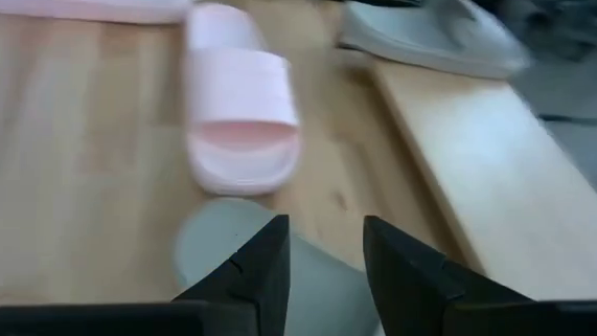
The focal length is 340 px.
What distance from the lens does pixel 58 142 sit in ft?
0.869

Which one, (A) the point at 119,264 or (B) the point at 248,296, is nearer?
(B) the point at 248,296

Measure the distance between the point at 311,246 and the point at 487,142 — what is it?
227 mm

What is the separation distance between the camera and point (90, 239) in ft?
0.749

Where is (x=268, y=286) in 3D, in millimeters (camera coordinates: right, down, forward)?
(-6, 24, 70)

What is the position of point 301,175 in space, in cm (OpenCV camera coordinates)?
(0.3, 0.7, 31.1)

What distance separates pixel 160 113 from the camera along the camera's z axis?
0.310 m

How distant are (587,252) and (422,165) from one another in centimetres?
15.6

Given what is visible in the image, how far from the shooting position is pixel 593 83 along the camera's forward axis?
8.717 feet

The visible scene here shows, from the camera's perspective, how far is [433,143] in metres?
0.319

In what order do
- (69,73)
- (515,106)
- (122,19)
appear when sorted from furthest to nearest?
(515,106) → (122,19) → (69,73)

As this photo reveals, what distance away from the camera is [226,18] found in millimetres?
374

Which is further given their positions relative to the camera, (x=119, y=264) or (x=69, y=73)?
(x=69, y=73)

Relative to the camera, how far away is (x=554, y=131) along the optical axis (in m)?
2.078

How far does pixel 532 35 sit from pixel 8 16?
3.615 m

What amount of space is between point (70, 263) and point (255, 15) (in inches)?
14.46

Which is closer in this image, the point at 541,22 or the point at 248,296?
the point at 248,296

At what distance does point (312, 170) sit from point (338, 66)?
0.591 ft

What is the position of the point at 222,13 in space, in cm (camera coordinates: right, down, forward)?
(-8.4, -17.0, 37.6)

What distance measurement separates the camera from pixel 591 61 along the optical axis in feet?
9.620

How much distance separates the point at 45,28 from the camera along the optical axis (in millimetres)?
336

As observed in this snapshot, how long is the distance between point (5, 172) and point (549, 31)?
11.381 ft

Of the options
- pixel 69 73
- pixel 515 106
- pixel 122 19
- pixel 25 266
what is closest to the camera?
pixel 25 266
